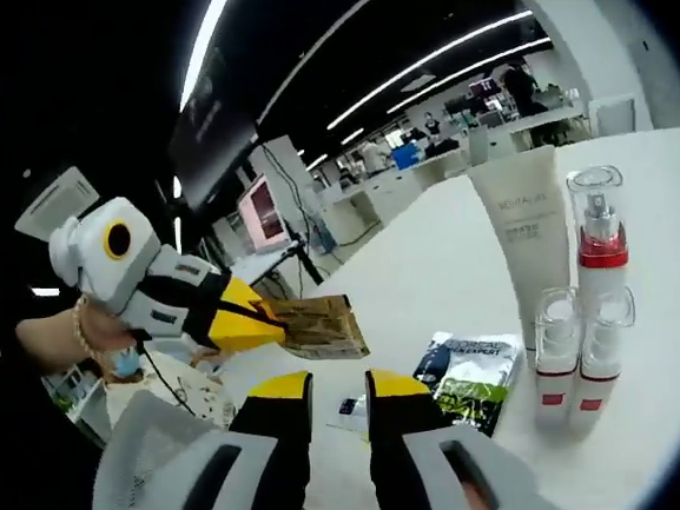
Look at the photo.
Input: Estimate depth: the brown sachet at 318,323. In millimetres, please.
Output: 145
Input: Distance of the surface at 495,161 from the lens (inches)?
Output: 4.7
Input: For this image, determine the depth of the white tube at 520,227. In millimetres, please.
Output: 125
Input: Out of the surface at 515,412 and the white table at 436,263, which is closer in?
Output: surface at 515,412
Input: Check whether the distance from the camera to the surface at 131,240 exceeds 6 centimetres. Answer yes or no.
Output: yes
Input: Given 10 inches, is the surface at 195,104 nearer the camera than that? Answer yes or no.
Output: no
